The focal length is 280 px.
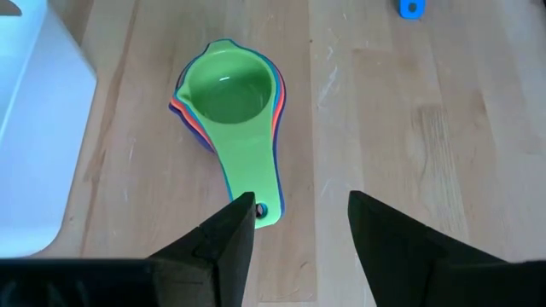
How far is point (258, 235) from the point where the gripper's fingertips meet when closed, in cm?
13.0

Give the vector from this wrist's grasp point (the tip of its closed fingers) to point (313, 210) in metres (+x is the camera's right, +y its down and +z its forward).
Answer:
(0.023, 0.029, 0.129)

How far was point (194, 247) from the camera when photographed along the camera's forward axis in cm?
6.2

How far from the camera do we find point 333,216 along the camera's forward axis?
238 mm

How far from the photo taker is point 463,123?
0.911 ft

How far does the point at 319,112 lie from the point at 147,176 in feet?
0.55

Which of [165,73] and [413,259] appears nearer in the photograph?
[413,259]

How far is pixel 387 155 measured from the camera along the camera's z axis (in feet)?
0.85

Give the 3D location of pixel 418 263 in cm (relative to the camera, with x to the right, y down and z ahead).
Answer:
(3.3, 2.5, 6.2)

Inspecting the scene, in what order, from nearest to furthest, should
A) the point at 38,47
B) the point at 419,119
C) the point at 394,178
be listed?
the point at 38,47 → the point at 394,178 → the point at 419,119

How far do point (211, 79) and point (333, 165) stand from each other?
130 mm

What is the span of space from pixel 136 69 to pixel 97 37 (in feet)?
0.19

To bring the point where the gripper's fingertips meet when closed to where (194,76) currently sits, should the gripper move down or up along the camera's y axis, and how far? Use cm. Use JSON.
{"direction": "up", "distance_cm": 7.7}

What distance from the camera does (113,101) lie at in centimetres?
25.6

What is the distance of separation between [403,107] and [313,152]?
0.11m

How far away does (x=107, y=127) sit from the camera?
248mm

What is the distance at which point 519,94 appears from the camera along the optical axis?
0.29 metres

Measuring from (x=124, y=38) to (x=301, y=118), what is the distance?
198mm

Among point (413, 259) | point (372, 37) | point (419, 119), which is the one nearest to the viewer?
point (413, 259)

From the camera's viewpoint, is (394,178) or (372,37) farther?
(372,37)

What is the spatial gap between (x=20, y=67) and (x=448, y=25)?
40.3 cm

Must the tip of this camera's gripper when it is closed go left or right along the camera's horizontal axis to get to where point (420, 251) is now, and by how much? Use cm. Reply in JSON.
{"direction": "right", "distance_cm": 2.2}

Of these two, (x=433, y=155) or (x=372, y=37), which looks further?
(x=372, y=37)

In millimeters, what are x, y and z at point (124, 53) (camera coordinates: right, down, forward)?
(-150, -102, 274)

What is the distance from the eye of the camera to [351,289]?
22.0 cm

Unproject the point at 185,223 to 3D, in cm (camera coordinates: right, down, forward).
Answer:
(-7.3, 5.6, 22.7)

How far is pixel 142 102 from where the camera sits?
0.26 metres
